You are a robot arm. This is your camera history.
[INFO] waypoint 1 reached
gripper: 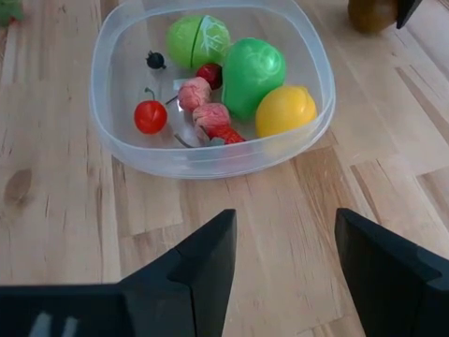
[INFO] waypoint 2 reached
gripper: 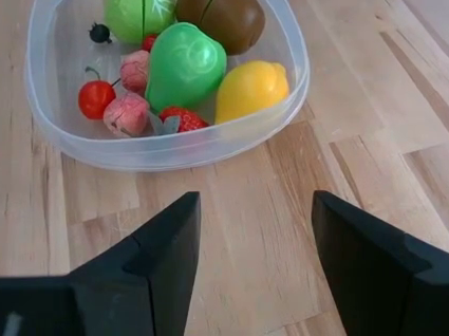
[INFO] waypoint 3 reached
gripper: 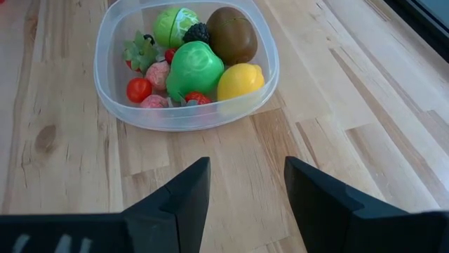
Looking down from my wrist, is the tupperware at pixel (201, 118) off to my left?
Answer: Yep.
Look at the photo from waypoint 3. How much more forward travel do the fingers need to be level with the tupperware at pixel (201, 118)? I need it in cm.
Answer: 10.0 cm.
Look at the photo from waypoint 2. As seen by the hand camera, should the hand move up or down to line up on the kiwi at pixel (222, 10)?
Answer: Up.
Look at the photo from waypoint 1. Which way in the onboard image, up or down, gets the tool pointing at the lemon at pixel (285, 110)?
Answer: Up.
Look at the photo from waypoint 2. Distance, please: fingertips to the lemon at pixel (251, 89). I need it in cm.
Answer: 11.8 cm.
